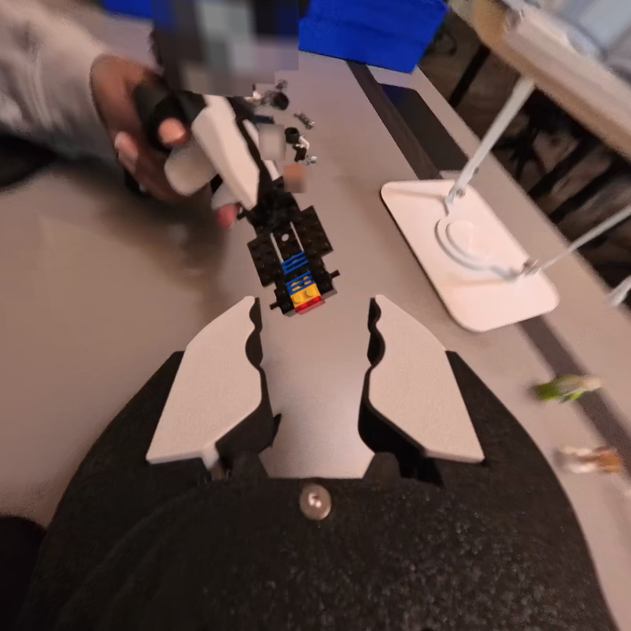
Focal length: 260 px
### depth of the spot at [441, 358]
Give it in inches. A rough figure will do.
3 in.

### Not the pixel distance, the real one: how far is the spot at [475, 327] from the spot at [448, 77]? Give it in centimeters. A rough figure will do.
361 cm.

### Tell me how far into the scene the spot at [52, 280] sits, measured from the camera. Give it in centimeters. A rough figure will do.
20 cm.

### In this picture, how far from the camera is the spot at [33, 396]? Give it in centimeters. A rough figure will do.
17 cm.

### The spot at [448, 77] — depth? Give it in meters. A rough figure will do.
2.67 m.

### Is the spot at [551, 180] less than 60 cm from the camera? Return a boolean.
False

